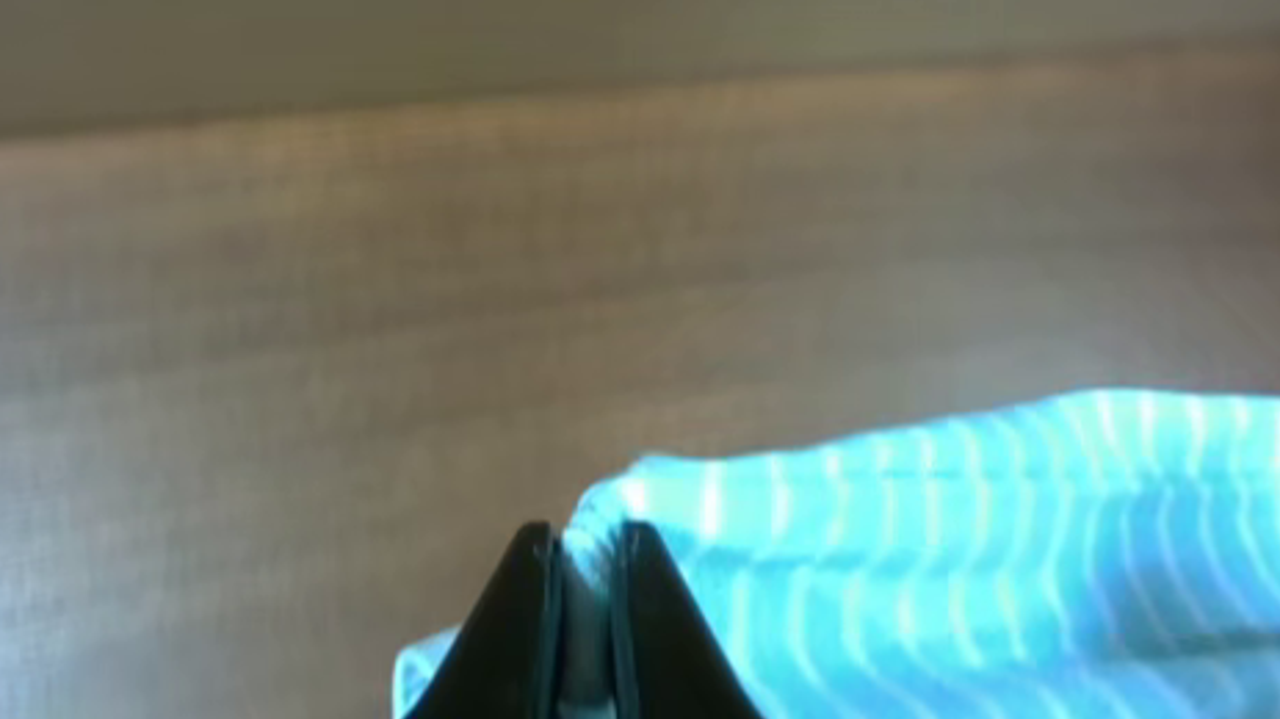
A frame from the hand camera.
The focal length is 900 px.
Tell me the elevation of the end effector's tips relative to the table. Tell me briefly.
The tips are 9.1 inches up.

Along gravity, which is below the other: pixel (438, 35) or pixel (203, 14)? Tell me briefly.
It's pixel (438, 35).

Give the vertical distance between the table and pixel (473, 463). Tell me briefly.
Its height is 0.0 inches.

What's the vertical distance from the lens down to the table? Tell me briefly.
It's 13.0 inches up.

